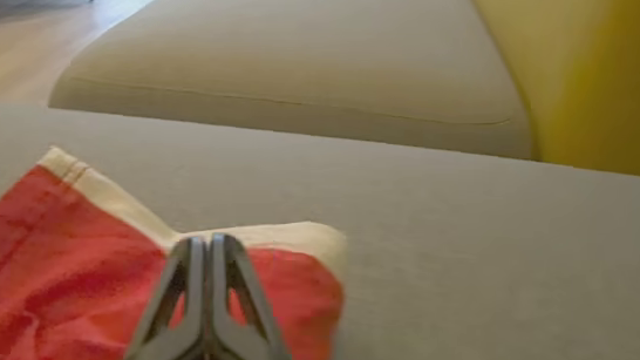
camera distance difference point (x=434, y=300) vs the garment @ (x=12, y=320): 12.0 cm.
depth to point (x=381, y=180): 38.5 cm.
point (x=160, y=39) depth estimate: 69.6 cm.
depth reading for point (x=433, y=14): 85.4 cm.
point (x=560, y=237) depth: 35.4 cm.
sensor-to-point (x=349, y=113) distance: 61.7 cm.
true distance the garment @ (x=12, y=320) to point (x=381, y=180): 25.8 cm.
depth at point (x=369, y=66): 65.9 cm.
